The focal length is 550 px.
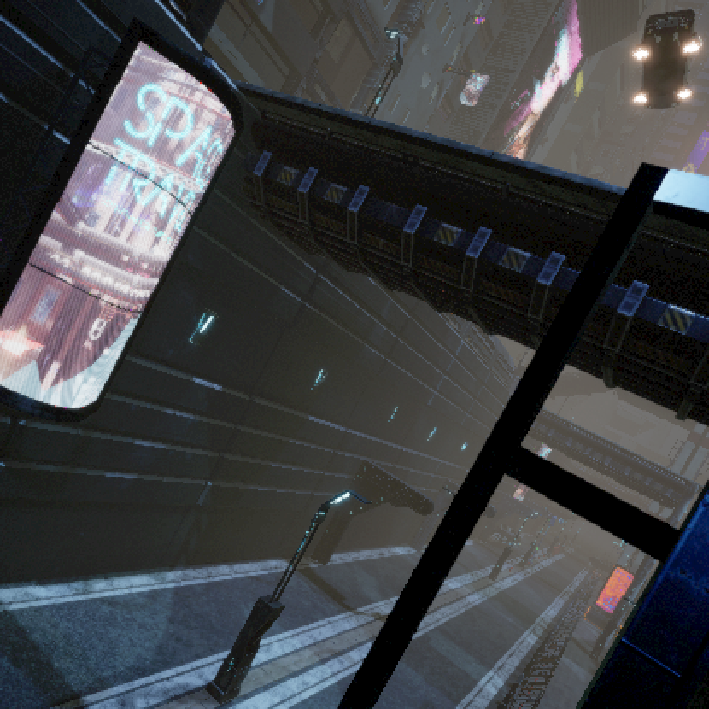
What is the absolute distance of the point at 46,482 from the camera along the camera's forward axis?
1190cm

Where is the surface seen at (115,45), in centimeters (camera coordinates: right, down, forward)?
(-390, -500, 993)

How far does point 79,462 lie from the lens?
1233 cm

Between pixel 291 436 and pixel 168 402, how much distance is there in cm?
585

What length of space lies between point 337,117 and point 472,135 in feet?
115

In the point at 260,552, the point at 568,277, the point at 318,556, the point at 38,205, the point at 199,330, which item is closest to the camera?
the point at 568,277

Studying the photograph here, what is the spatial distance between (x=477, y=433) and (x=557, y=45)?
3855cm

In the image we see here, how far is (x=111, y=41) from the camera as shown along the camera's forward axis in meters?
9.88

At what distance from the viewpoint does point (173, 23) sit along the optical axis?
10527 millimetres

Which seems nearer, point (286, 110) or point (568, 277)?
point (568, 277)

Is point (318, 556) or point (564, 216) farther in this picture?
point (318, 556)

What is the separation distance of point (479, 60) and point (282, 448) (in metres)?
37.5

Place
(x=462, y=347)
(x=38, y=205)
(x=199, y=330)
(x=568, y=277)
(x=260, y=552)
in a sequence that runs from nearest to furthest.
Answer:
(x=568, y=277) < (x=38, y=205) < (x=199, y=330) < (x=260, y=552) < (x=462, y=347)

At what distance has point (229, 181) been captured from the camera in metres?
12.7

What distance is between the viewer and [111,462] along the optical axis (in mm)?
13019

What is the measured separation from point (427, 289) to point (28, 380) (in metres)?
7.89

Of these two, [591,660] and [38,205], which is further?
[591,660]

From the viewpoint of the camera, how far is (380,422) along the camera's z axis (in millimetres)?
23616

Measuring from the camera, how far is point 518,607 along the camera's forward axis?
3238 cm

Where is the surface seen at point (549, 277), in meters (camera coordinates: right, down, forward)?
(3.10, -1.17, 8.70)

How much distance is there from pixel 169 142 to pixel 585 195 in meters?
7.77

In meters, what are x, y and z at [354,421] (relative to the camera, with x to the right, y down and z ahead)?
(0.04, 2.78, 21.78)

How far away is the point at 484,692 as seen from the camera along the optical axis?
1846cm
